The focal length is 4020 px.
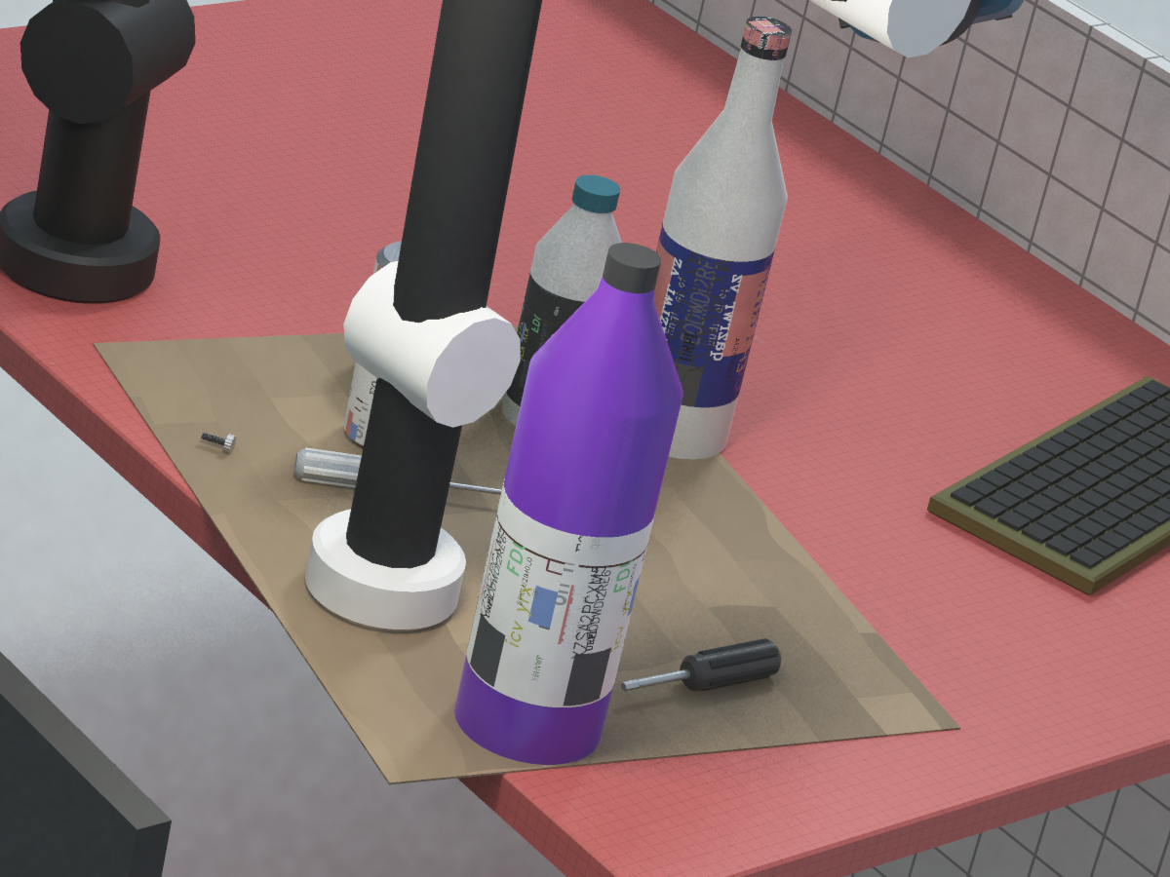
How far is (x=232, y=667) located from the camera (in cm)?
354.5

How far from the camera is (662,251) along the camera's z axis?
8.664ft

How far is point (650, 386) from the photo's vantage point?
87.58 inches

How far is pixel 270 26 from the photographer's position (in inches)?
125.38

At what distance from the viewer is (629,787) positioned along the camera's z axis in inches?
91.57

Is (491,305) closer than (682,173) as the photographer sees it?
No

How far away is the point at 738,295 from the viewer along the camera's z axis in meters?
2.633

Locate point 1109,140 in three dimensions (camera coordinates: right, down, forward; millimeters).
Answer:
(393, -223, 3013)

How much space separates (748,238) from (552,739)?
44.0cm

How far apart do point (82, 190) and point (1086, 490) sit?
709 mm

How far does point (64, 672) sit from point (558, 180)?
2.415 feet

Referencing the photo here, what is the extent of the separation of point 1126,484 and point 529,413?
647 millimetres

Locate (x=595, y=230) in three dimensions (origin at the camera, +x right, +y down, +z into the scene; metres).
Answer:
(0.007, -0.136, 2.620)

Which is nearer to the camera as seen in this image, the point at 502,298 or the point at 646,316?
the point at 646,316

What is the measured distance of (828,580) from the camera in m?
2.583

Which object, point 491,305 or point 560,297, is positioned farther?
point 491,305

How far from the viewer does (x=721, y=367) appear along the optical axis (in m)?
2.659
